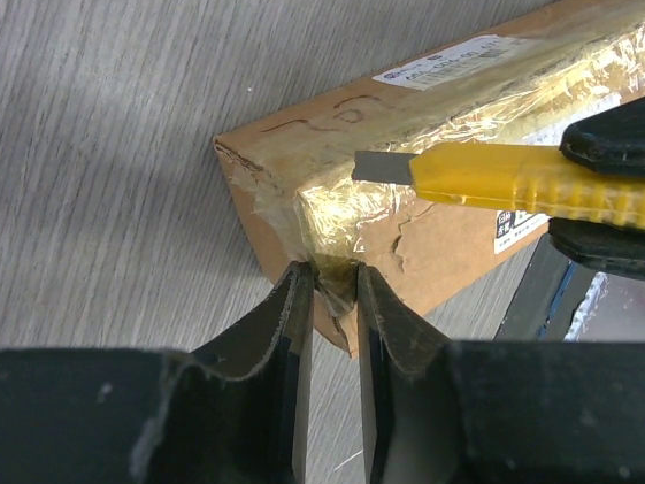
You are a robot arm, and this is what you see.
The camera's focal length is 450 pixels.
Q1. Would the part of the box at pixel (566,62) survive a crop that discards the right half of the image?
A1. no

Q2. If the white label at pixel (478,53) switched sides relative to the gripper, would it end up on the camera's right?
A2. no

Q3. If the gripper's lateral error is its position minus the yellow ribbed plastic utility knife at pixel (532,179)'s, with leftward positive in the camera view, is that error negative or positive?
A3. positive

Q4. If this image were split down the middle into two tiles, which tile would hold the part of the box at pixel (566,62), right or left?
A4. right

